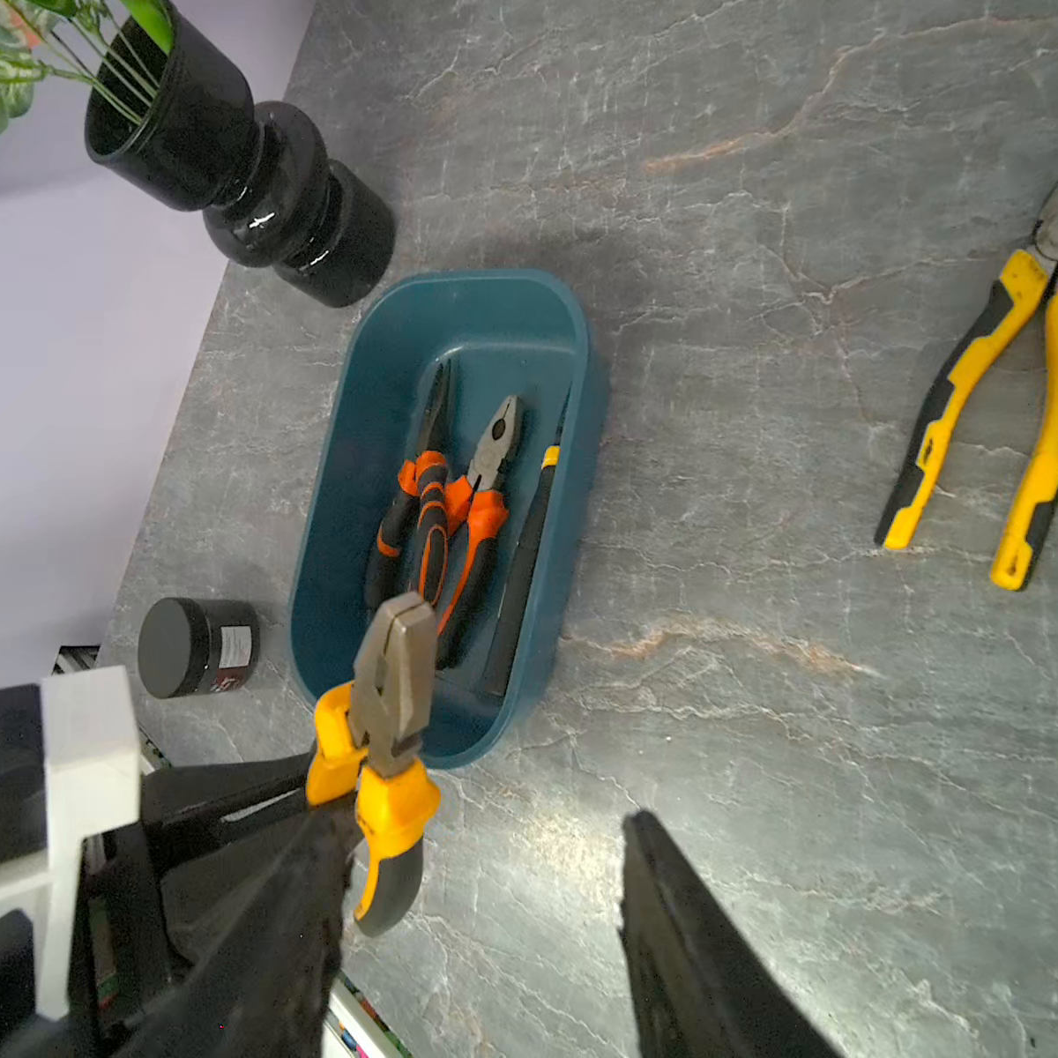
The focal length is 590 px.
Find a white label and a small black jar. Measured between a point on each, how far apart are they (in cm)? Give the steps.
White label: at (241, 650), depth ≈ 45.4 cm
Small black jar: at (182, 646), depth ≈ 42.5 cm
Offset in the image plane ≈ 3.1 cm
Depth offset = 45.4 - 42.5 = 2.9 cm
Distance = √(offset in the image plane² + depth offset²) = √(3.1² + 2.9²) = 4.2 cm
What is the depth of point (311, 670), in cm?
35.8
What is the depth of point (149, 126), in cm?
31.9
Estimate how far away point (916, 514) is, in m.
0.248
